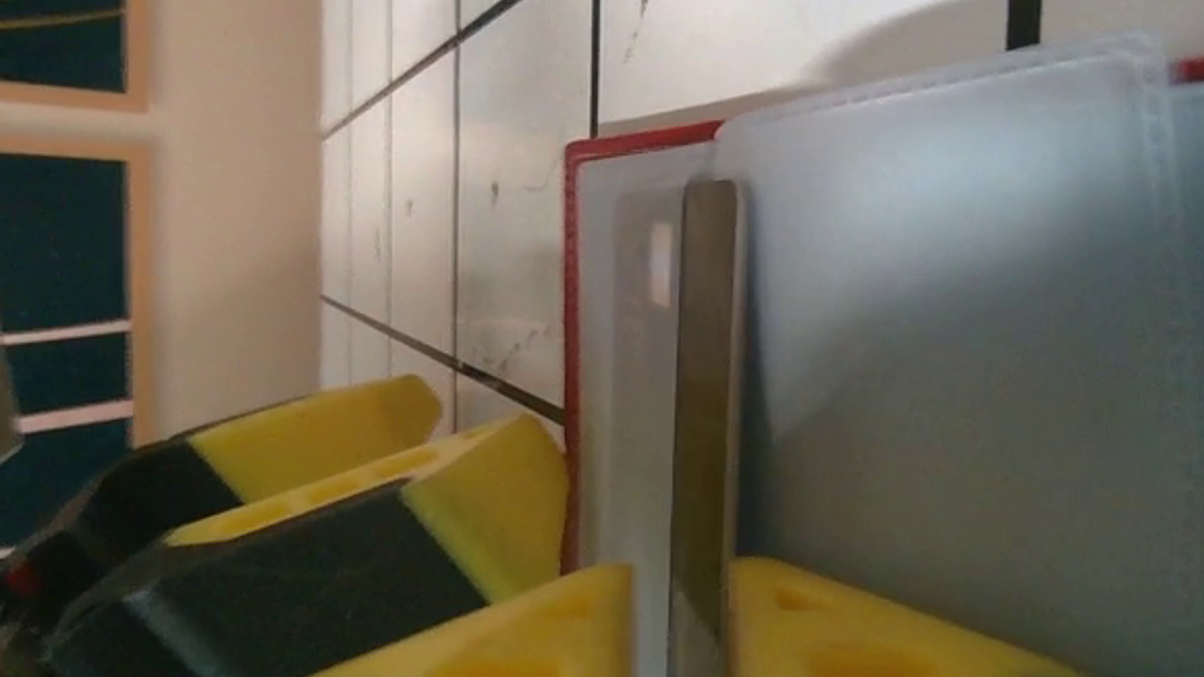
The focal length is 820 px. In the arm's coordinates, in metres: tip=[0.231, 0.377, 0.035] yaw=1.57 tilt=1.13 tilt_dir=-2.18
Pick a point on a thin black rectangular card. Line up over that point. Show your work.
Thin black rectangular card: pixel (706, 399)
Going straight down, the gripper lands at: (840, 575)
Offset right in the picture ≈ -0.013 m
Offset up in the picture ≈ 0.023 m
Picture right, in the arm's axes = (cos(yaw), sin(yaw)) = (cos(1.57), sin(1.57)) = (0.001, 1.000)
Picture up, in the arm's axes = (-sin(yaw), cos(yaw)) = (-1.000, 0.001)
Move = offset right × picture right + offset up × picture up = -0.013 × (0.001, 1.000) + 0.023 × (-1.000, 0.001) = (-0.023, -0.013) m
Goal = tip + move = (0.231, 0.377) + (-0.023, -0.013) = (0.208, 0.364) m
Length of the move = √((-0.023)² + (-0.013)²) = 0.026 m
Lined up already (within 0.02 m)? 0.026 ≥ 0.02, so no
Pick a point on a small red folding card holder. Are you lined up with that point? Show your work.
Small red folding card holder: pixel (955, 376)
Going straight down, the gripper lands at: (840, 575)
Offset right in the picture ≈ 0.025 m
Offset up in the picture ≈ 0.025 m
Picture right, in the arm's axes = (cos(yaw), sin(yaw)) = (cos(1.57), sin(1.57)) = (0.001, 1.000)
Picture up, in the arm's axes = (-sin(yaw), cos(yaw)) = (-1.000, 0.001)
Move = offset right × picture right + offset up × picture up = 0.025 × (0.001, 1.000) + 0.025 × (-1.000, 0.001) = (-0.025, 0.025) m
Goal = tip + move = (0.231, 0.377) + (-0.025, 0.025) = (0.206, 0.402) m
Length of the move = √((-0.025)² + 0.025²) = 0.035 m
Lined up (within 0.02 m)? 0.035 ≥ 0.02, so no
